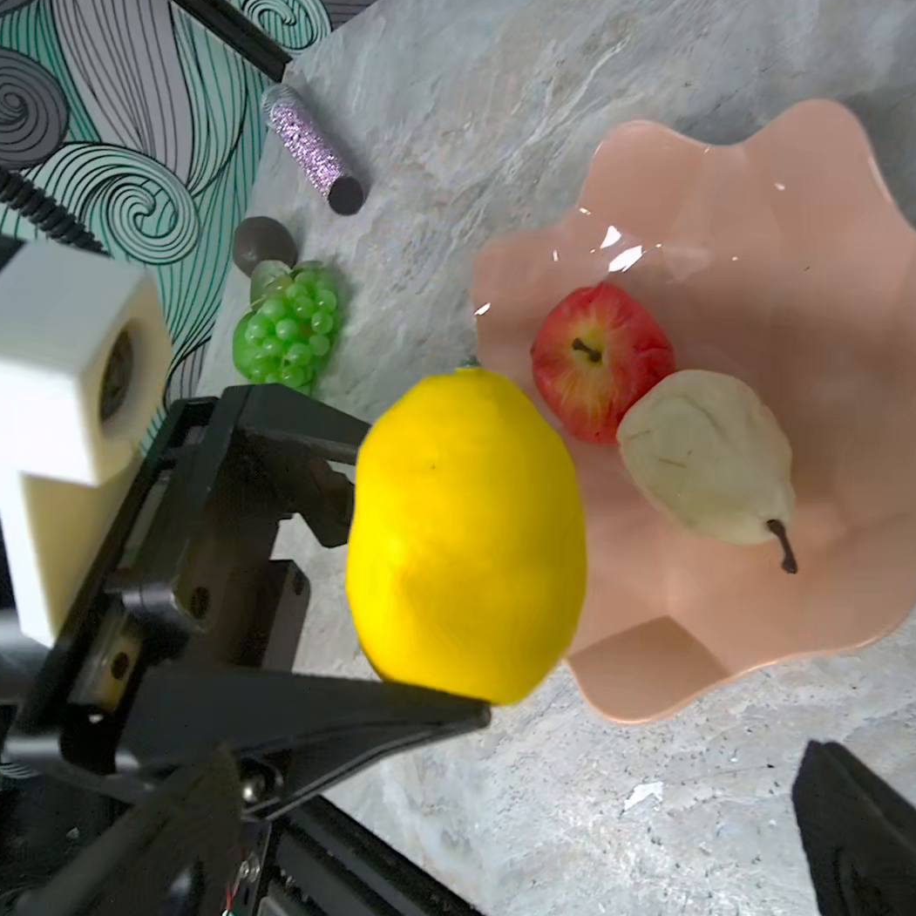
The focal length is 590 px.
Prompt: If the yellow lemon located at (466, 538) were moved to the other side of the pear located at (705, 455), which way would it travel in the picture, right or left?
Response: right

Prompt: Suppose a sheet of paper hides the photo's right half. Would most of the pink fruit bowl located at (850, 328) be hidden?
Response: yes

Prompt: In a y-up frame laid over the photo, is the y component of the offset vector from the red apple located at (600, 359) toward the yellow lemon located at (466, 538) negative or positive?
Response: negative

